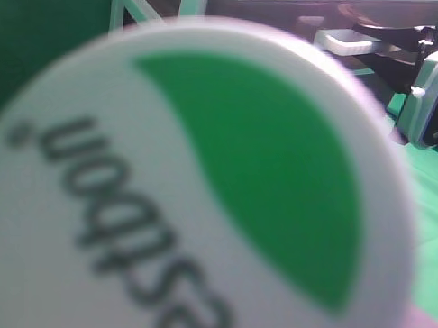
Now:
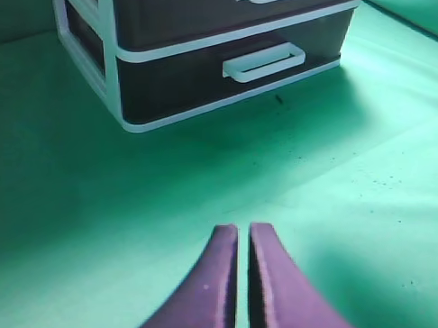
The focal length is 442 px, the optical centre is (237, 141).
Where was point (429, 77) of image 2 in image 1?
[435, 193]
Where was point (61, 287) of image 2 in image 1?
out of view
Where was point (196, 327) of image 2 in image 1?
on the gripper
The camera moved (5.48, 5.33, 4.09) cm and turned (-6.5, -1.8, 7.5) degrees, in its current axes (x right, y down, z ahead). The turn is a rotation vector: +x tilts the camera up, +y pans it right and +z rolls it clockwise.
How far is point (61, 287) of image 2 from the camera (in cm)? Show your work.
Match in image 1: out of view, so can't triangulate
Depth ≈ 35.3 cm
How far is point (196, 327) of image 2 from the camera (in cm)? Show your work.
Match in image 1: it moves with the camera, so can't triangulate
Depth ≈ 7.2 cm
